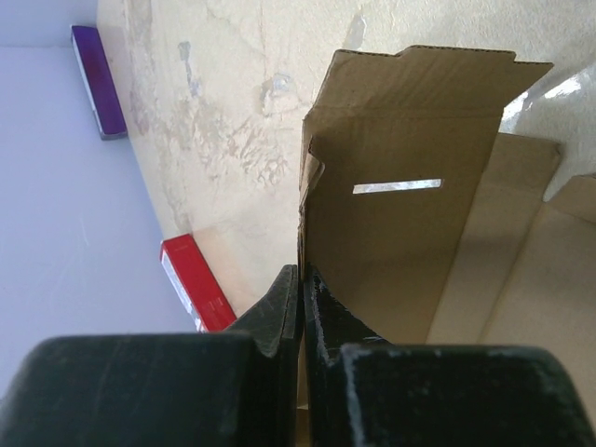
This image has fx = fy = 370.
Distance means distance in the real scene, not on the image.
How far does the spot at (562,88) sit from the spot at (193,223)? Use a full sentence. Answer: The spot at (193,223) and the spot at (562,88) are 45.2 centimeters apart.
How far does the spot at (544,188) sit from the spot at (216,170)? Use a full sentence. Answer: The spot at (216,170) and the spot at (544,188) are 31.8 centimeters apart.
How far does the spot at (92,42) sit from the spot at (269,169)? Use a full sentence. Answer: The spot at (269,169) and the spot at (92,42) are 54.6 centimeters apart.
